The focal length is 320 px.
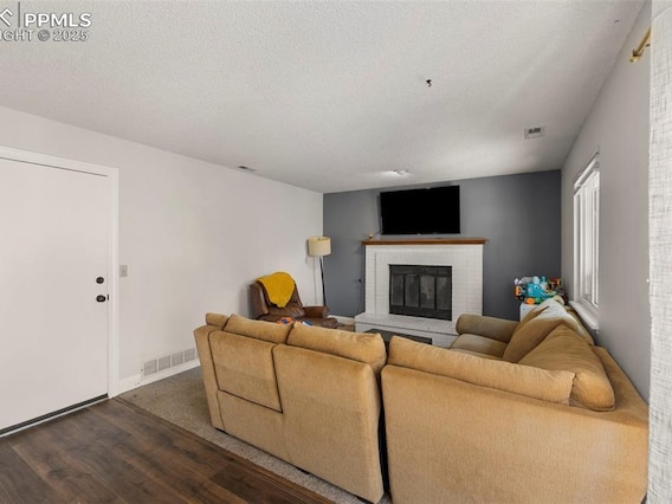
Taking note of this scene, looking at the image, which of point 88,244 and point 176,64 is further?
point 88,244

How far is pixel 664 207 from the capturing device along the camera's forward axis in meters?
0.79

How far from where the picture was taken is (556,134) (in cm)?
304

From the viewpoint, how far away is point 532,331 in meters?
2.33

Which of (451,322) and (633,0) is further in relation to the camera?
(451,322)

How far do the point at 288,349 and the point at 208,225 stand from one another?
8.54 ft

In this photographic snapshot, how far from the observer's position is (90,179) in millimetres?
2827

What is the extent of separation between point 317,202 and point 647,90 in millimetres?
4963

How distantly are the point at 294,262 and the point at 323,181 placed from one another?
4.72 ft

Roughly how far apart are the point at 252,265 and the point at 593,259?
3817 millimetres

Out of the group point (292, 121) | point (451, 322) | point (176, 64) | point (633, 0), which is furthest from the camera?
point (451, 322)

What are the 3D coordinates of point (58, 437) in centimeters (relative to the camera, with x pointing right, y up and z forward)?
(-210, -140, 231)

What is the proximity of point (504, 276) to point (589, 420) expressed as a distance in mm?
3841

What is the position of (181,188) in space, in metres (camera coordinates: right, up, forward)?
(-1.79, 0.73, 3.61)

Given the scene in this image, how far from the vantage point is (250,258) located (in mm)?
4552

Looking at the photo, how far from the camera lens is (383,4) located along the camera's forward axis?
55.3 inches

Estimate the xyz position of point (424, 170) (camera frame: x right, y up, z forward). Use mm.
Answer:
(1174, 1090, 4365)

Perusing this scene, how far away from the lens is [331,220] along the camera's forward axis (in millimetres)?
6112

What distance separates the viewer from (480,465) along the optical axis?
141cm

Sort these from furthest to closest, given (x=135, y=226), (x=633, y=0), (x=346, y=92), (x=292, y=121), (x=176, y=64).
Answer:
(x=135, y=226), (x=292, y=121), (x=346, y=92), (x=176, y=64), (x=633, y=0)

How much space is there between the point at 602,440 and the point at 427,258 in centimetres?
413

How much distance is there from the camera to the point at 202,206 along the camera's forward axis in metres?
3.85

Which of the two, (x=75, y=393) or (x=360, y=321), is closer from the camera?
(x=75, y=393)
